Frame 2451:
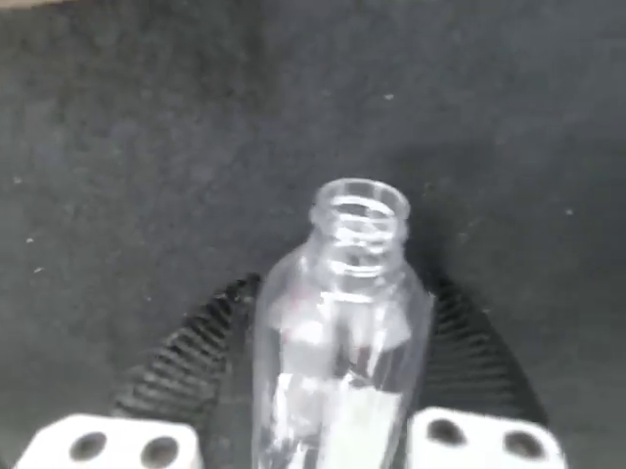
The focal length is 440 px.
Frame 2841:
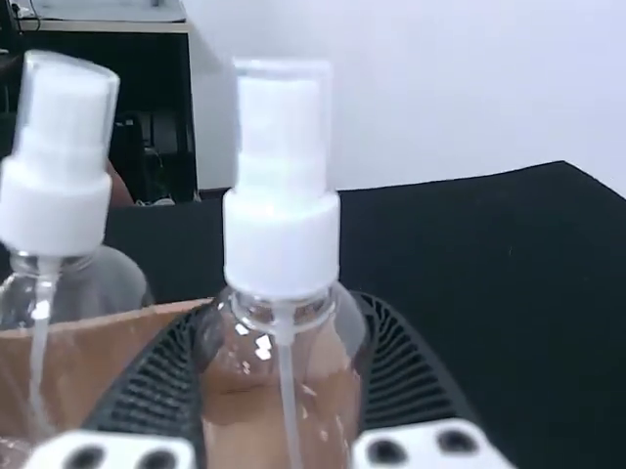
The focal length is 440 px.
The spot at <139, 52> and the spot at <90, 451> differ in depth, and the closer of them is the spot at <90, 451>.
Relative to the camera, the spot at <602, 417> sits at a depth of 199 mm.
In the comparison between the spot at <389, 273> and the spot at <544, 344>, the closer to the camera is the spot at <544, 344>.
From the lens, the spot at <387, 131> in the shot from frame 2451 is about 101 mm away.
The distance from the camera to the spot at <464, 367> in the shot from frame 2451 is 93 mm.
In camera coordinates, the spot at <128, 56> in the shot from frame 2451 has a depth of 103 mm.
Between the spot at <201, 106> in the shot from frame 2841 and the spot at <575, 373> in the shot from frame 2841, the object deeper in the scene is the spot at <201, 106> in the shot from frame 2841.
